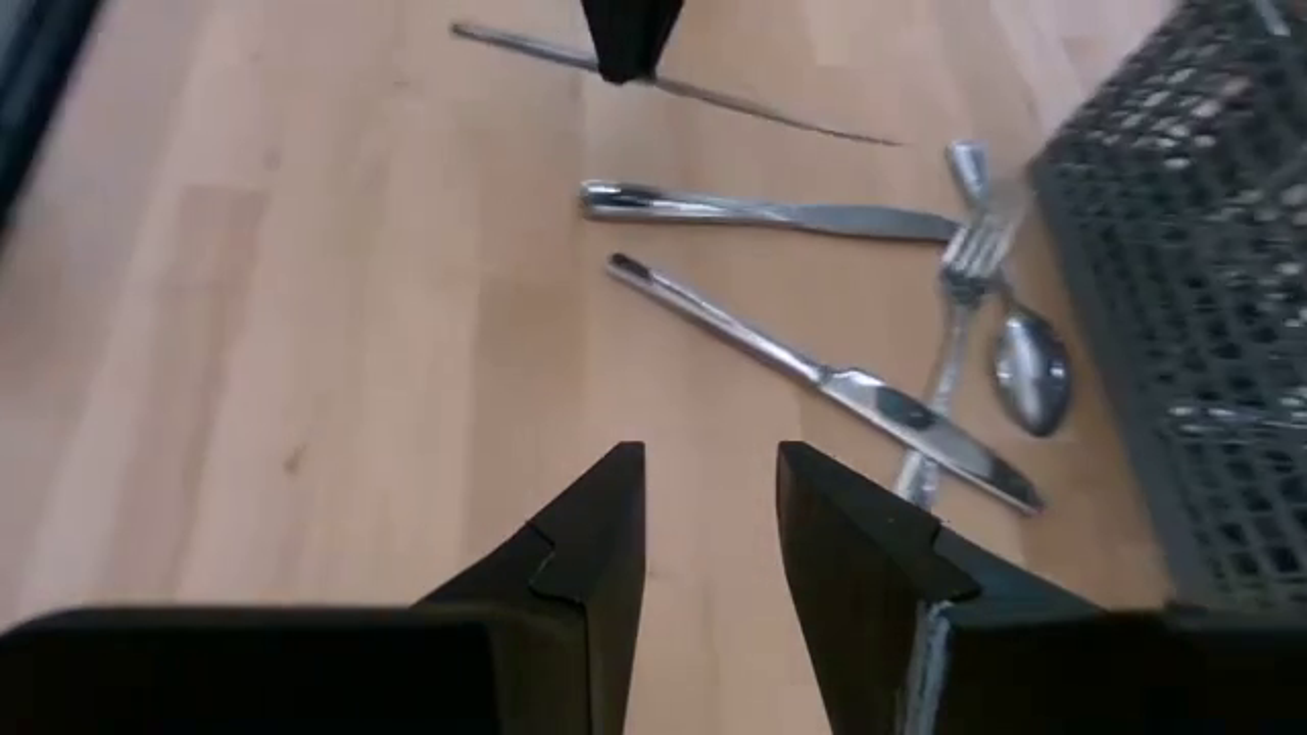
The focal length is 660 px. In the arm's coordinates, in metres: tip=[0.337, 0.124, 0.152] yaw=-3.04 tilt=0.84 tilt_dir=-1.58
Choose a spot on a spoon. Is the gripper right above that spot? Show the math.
Spoon: pixel (1032, 364)
Where the gripper would land: (630, 604)
Offset right in the image ≈ 0.197 m
Offset up in the image ≈ 0.114 m
Image right, in the arm's axes = (cos(yaw), sin(yaw)) = (cos(-3.04), sin(-3.04)) = (-0.995, -0.101)
Image up, in the arm's axes = (-sin(yaw), cos(yaw)) = (0.101, -0.995)
Move = offset right × image right + offset up × image up = 0.197 × (-0.995, -0.101) + 0.114 × (0.101, -0.995) = (-0.185, -0.133) m
Target = tip + move = (0.337, 0.124) + (-0.185, -0.133) = (0.152, -0.009) m
Distance to move = √((-0.185)² + (-0.133)²) = 0.228 m
Lined up (within 0.02 m)? 0.228 ≥ 0.02, so no
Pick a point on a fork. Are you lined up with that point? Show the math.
Fork: pixel (977, 248)
Where the gripper would land: (630, 604)
Offset right in the image ≈ 0.186 m
Offset up in the image ≈ 0.185 m
Image right, in the arm's axes = (cos(yaw), sin(yaw)) = (cos(-3.04), sin(-3.04)) = (-0.995, -0.101)
Image up, in the arm's axes = (-sin(yaw), cos(yaw)) = (0.101, -0.995)
Move = offset right × image right + offset up × image up = 0.186 × (-0.995, -0.101) + 0.185 × (0.101, -0.995) = (-0.166, -0.203) m
Target = tip + move = (0.337, 0.124) + (-0.166, -0.203) = (0.171, -0.079) m
Distance to move = √((-0.166)² + (-0.203)²) = 0.262 m
Lined up (within 0.02 m)? 0.262 ≥ 0.02, so no
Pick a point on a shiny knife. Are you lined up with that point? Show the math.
Shiny knife: pixel (627, 203)
Where the gripper would land: (630, 604)
Offset right in the image ≈ -0.005 m
Offset up in the image ≈ 0.184 m
Image right, in the arm's axes = (cos(yaw), sin(yaw)) = (cos(-3.04), sin(-3.04)) = (-0.995, -0.101)
Image up, in the arm's axes = (-sin(yaw), cos(yaw)) = (0.101, -0.995)
Move = offset right × image right + offset up × image up = -0.005 × (-0.995, -0.101) + 0.184 × (0.101, -0.995) = (0.024, -0.183) m
Target = tip + move = (0.337, 0.124) + (0.024, -0.183) = (0.361, -0.059) m
Distance to move = √(0.024² + (-0.183)²) = 0.185 m
Lined up (within 0.02 m)? 0.185 ≥ 0.02, so no
